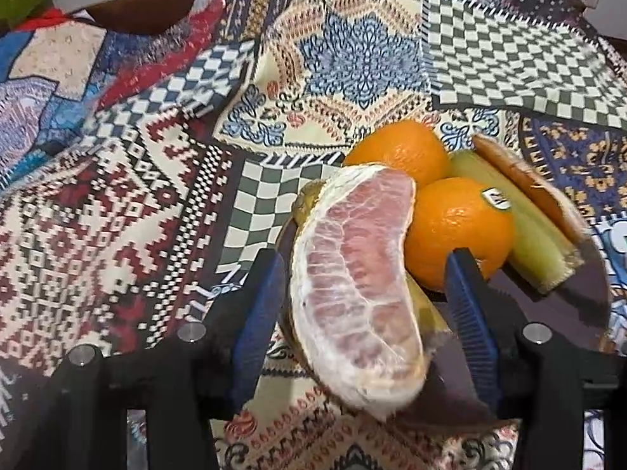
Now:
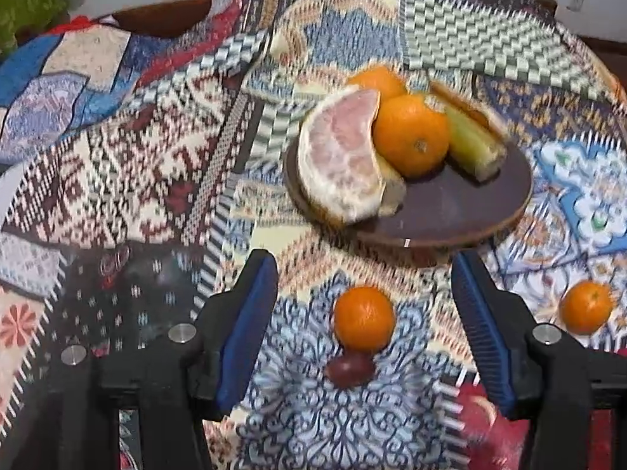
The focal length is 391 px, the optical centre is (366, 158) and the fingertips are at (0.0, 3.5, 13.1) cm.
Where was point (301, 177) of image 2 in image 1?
[298, 338]
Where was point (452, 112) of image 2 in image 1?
[514, 201]
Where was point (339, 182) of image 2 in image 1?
[359, 358]
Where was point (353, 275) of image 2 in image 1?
[376, 450]
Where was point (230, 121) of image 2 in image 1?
[196, 190]
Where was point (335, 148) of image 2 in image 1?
[349, 289]
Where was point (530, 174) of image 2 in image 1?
[605, 282]
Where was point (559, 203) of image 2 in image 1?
out of view
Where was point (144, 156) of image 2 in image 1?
[84, 248]
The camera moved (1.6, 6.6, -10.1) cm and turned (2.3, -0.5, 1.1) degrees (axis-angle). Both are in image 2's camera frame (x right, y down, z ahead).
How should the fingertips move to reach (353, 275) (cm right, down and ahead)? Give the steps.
In image 1: (376, 450)
Lens distortion: too large to triangulate
Depth by eye ≈ 23.8 cm
Right of the camera ≈ -0.8 cm
Down from the camera ≈ 7.3 cm
From the fingertips = (right, down, depth) − fingertips = (-0.8, 7.3, 23.8) − (0.0, 3.5, 13.1) = (-0.8, 3.8, 10.7) cm
Between the fingers? no
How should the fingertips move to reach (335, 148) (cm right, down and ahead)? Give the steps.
In image 1: (349, 289)
Lens distortion: small
Corrected for the turn = (349, 289) rotated by (-2.3, 0.5, -1.1) degrees = (355, 307)
Parallax in y = 307 − 148 = 159 px
Pixels from centre = 307 − 158 = 149 px
Depth = (focal length × move down − pixels from centre × move ahead) / parallax = (391 × 6.6 − 149 × (-10.1)) / 159 = (2580.6 − (-1504.9)) / 159 = 4085.5 / 159 = 25.7 cm
Right of the camera = (x − centre x) × depth / focal length = (335 − 366) × 25.7 / 391 = -2.0 cm
Down from the camera = (y − centre y) × depth / focal length = (148 − 158) × 25.7 / 391 = -0.7 cm
From the fingertips = (right, down, depth) − fingertips = (-2.0, -0.7, 25.7) − (0.0, 3.5, 13.1) = (-2.0, -4.2, 12.6) cm
Between the fingers? no
